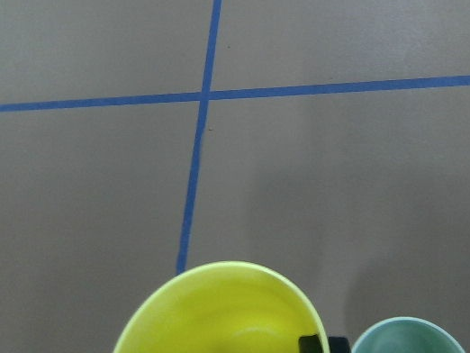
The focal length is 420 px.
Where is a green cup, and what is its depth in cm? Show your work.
Pixel: (399, 334)
Edge pixels: (361, 334), (450, 334)
Size in the image = 450 - 361 = 89 px
True size: about 6.1 cm
Distance = focal length * true size / size in the image = 420 * 6.1 / 89 = 28.8 cm
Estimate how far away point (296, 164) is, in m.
0.39
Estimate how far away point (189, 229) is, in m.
0.40
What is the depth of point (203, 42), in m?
0.46
